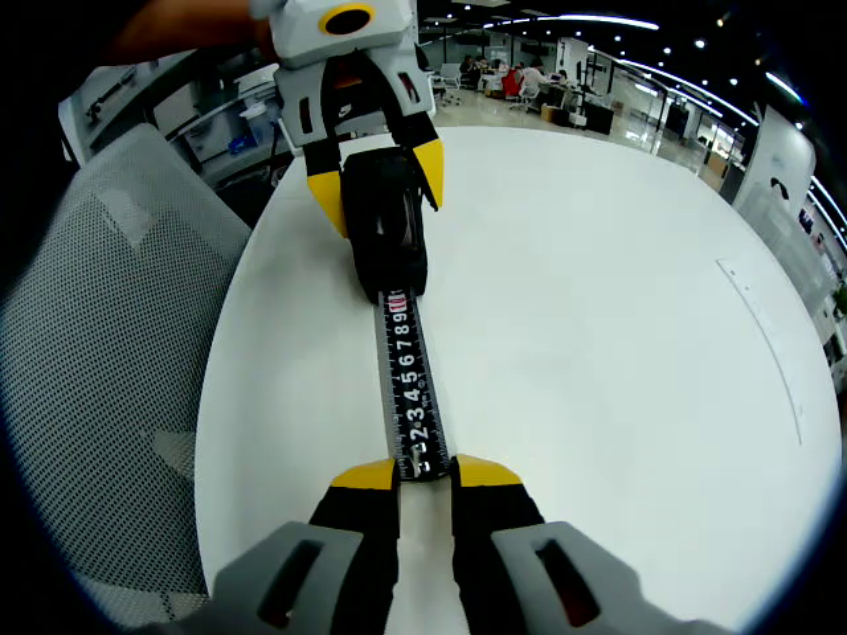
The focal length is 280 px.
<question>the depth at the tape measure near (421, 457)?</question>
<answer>About 11.2 cm</answer>
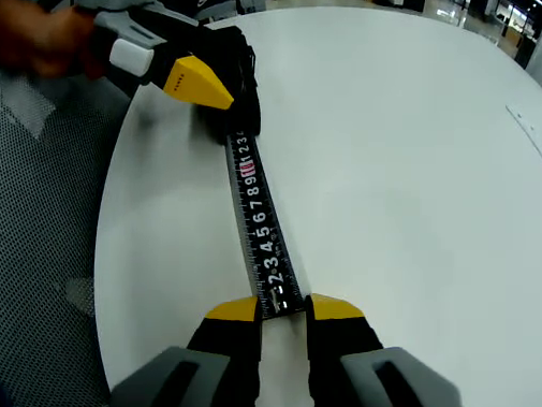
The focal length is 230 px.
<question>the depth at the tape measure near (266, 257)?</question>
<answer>About 12.3 cm</answer>
